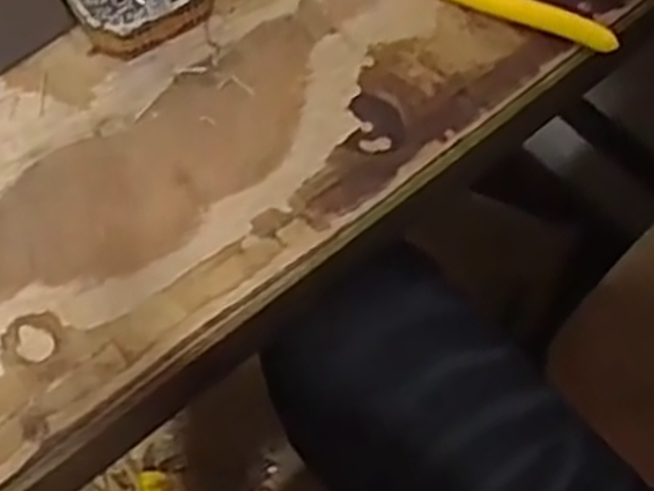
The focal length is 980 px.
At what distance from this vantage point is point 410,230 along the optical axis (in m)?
1.32

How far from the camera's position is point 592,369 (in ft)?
2.39

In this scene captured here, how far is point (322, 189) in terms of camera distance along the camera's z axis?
0.43 meters

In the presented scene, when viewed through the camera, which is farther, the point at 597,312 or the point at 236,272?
the point at 597,312

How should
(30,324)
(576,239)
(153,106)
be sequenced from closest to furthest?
(30,324)
(153,106)
(576,239)

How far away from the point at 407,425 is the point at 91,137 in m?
0.19

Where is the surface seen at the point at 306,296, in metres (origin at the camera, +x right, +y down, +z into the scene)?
(-0.009, 0.024, 0.456)

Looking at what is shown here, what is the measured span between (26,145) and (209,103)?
0.273 ft

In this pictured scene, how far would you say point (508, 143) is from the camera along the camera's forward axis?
1.18 meters

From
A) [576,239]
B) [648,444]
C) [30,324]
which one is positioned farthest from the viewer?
[576,239]

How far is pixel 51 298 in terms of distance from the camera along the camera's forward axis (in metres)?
0.41

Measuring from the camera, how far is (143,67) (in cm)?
46.5

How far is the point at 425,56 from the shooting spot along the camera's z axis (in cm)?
45.5

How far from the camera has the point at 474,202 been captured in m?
1.26

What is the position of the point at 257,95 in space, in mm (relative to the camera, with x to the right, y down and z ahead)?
(-32, -69, 454)

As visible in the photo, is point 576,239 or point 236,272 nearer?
point 236,272

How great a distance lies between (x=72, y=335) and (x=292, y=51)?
0.17 m

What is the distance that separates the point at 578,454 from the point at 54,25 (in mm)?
312

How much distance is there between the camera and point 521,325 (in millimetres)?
1267

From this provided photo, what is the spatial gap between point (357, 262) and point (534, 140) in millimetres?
732

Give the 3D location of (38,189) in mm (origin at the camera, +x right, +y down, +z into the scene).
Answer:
(-126, -25, 439)

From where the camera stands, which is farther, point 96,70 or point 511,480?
point 96,70

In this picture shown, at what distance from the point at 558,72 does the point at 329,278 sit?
0.14 meters
